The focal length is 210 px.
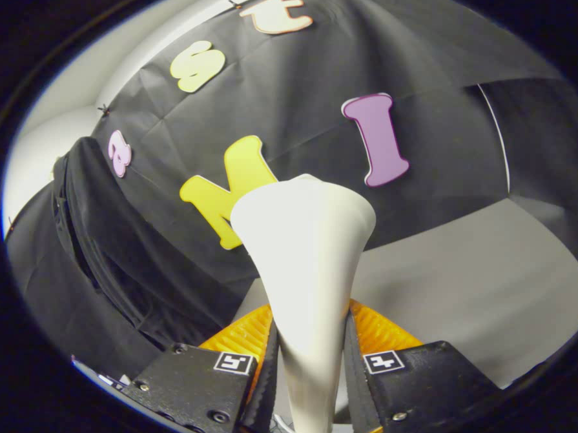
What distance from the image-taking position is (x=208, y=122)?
56.9 cm

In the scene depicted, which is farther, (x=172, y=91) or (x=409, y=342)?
(x=172, y=91)

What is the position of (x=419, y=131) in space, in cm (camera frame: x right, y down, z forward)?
(38.6, -30.4, 48.8)

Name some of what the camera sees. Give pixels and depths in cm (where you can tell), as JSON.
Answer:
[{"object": "pale grey bench", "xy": [475, 286]}, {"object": "black cloth wall", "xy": [308, 99], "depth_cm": 50.4}, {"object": "garment steamer", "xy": [308, 268], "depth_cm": 12.0}, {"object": "dark garment", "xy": [108, 261]}]

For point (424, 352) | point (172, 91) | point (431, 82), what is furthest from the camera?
point (172, 91)

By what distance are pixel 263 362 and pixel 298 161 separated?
592 mm

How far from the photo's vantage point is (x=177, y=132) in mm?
597

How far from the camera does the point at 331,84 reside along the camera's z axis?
470 mm

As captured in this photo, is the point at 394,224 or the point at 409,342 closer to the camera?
the point at 409,342

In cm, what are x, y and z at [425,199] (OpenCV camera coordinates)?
(46.4, -6.9, 59.9)

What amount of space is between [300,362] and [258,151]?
1.984ft

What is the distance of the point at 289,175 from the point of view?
62.2 cm

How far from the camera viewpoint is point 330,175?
611mm

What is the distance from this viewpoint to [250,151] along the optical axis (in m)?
0.598

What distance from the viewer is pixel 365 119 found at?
1.679 ft

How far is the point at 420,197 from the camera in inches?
23.66

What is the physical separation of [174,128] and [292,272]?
0.745 m

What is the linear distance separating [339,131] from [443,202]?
465mm
